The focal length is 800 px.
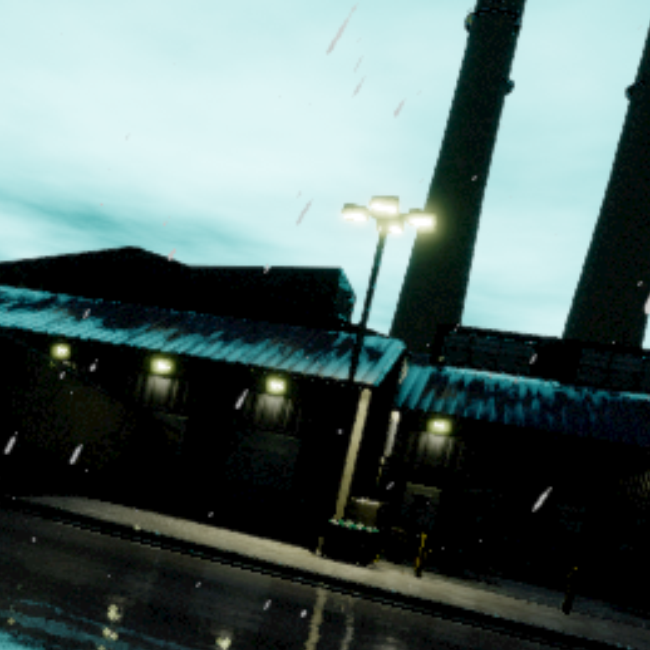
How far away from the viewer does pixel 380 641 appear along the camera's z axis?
1321 centimetres

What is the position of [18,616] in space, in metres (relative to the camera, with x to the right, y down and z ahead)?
(-3.80, 3.61, 9.12)

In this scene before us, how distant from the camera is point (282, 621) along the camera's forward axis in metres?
13.0

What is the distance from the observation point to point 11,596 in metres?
10.1

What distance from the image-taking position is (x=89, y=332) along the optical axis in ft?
98.2

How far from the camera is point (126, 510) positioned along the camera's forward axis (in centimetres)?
2365

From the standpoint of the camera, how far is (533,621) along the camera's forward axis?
18.5m

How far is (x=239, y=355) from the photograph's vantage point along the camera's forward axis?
2888cm

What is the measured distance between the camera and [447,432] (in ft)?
126

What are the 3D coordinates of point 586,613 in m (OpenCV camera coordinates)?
(7.45, 8.52, 24.32)

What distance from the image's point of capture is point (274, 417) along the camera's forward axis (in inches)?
1319
